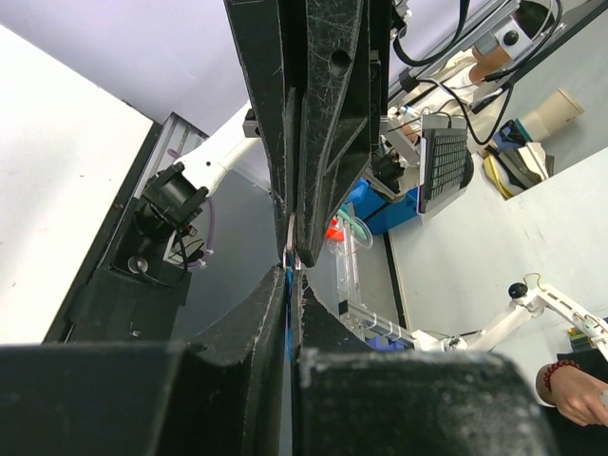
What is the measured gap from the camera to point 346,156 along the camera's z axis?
0.627ft

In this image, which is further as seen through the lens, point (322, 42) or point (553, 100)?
point (553, 100)

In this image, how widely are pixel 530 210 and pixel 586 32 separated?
1.67 m

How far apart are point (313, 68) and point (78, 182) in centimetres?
54.7

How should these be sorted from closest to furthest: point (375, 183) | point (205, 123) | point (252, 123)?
point (252, 123), point (205, 123), point (375, 183)

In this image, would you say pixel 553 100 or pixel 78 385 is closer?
pixel 78 385

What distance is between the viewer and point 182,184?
51.3cm

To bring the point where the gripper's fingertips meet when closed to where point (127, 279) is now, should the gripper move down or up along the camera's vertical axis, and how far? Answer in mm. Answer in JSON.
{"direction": "down", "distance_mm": 52}

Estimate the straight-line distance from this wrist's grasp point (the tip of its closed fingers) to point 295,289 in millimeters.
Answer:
34

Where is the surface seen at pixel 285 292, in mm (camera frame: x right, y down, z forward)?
(-5, 19, 118)

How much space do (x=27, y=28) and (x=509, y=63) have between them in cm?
84.9

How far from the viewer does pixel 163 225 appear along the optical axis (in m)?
0.58

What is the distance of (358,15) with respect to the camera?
0.14 meters

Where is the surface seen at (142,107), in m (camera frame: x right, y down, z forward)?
(-0.334, -0.260, 0.775)

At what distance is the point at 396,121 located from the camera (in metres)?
0.77

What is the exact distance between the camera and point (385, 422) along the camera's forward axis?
0.03 meters

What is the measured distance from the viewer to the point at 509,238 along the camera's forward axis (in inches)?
89.62

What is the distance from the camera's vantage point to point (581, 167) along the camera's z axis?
7.062 feet

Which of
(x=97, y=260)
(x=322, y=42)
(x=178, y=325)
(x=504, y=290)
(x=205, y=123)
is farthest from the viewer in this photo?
(x=504, y=290)

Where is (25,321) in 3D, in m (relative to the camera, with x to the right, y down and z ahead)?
(-0.325, 0.105, 0.434)

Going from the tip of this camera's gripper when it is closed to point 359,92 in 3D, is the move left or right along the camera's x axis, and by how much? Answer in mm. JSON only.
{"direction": "right", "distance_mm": 31}

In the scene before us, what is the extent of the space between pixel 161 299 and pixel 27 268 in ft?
0.57

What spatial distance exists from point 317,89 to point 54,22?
29.39 inches

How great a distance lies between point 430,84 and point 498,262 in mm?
1903

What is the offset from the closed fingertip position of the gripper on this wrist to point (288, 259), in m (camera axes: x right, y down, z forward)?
(-0.001, -0.006, 0.002)

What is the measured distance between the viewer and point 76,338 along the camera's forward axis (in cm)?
45.9

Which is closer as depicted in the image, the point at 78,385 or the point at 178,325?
the point at 78,385
